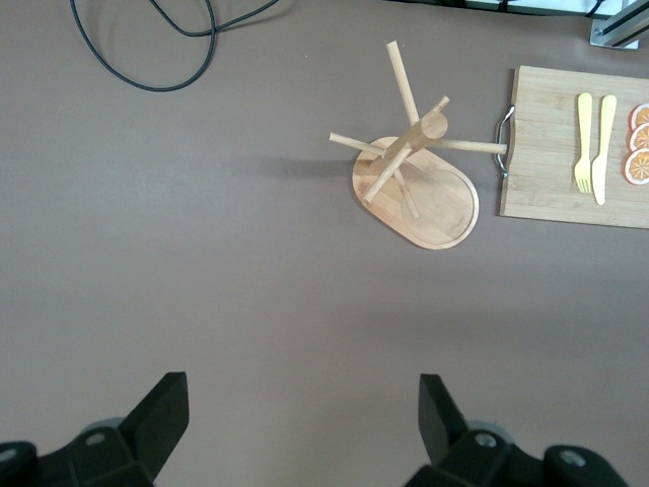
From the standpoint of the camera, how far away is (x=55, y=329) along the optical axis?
2.046 ft

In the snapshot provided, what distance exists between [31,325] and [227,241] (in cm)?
33.9

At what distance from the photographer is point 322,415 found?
65.7 cm

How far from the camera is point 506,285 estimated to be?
25.95 inches

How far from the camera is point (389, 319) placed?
652mm

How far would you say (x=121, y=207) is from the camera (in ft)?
2.025

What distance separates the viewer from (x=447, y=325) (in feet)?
2.159

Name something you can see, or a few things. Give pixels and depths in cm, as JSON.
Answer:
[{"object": "rack", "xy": [416, 171], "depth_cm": 62.9}]

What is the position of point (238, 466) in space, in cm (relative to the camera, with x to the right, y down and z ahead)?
(-14.9, 36.6, 65.5)

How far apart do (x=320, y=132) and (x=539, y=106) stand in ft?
1.159

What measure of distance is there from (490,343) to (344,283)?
270 mm

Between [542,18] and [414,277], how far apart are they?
467 millimetres

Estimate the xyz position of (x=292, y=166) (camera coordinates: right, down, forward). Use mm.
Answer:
(-56, -129, 628)

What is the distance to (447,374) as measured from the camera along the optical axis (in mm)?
664

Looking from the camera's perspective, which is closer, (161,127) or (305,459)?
(161,127)

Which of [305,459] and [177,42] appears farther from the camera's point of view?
[305,459]

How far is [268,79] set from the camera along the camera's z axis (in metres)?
0.617
